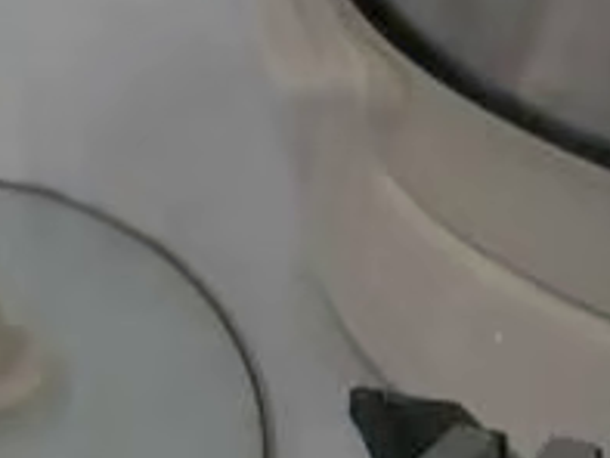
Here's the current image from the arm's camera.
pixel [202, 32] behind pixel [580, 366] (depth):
25.0 cm
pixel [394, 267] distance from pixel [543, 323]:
5.9 cm
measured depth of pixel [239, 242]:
47.4 cm
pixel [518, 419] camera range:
37.8 cm
